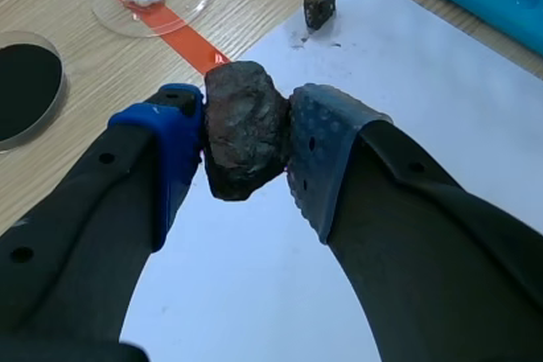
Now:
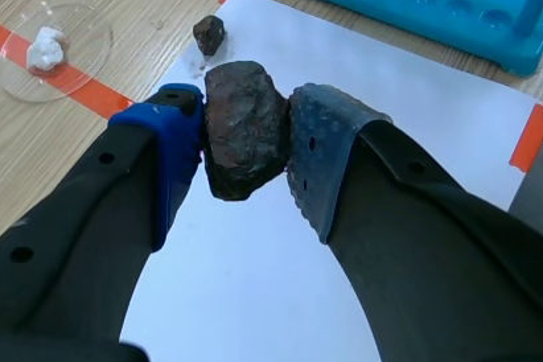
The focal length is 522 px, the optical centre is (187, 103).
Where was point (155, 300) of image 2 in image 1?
[216, 258]
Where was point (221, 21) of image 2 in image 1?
out of view
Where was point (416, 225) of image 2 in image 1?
on the gripper
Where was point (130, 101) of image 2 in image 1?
[223, 56]
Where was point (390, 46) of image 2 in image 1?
[509, 62]
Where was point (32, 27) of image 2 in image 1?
out of view
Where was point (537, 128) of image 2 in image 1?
out of view
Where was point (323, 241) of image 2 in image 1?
on the gripper
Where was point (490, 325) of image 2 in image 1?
on the gripper
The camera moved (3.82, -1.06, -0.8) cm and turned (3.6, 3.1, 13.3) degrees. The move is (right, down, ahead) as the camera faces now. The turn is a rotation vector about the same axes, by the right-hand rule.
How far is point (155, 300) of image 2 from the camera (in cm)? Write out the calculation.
Same point in image 1: (216, 258)
Lens distortion: small
Without the rotation = (216, 258) rotated by (-3.6, -3.1, -13.3) degrees = (228, 286)
Parallax in x = 228 - 155 = 73 px
Pixels from centre = 228 - 187 = 41 px
Depth = (focal length × move right - pixels from centre × move ahead) / parallax = (522 × 3.82 - 41 × (-0.8)) / 73 = (1994.04 - (-32.8)) / 73 = 2026.84 / 73 = 27.8 cm
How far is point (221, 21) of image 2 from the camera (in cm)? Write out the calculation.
Same point in image 1: out of view, so can't triangulate
Depth ≈ 35.4 cm
